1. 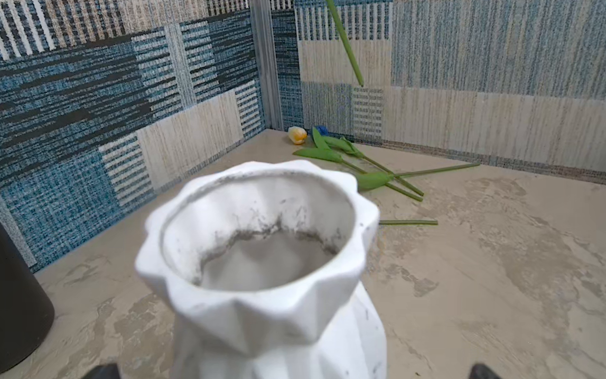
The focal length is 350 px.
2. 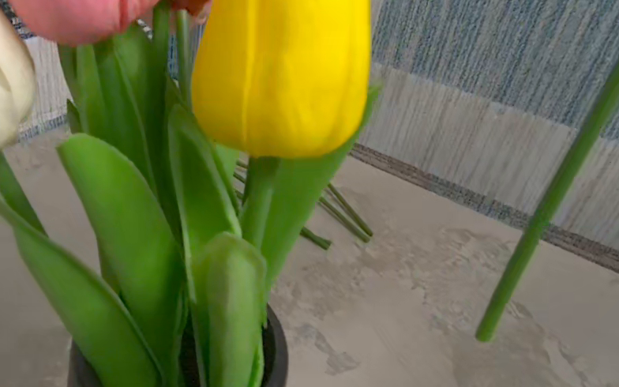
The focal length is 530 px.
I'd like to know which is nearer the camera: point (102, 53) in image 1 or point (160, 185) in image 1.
Point (102, 53) in image 1
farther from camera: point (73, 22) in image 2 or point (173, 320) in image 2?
Point (173, 320) in image 2
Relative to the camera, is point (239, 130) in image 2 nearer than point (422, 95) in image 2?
Yes
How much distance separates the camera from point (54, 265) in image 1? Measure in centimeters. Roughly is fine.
49 cm
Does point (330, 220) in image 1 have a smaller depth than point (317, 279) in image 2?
Yes
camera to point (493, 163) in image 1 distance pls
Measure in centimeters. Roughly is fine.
68 cm
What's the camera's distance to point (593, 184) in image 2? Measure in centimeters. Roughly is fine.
70 cm
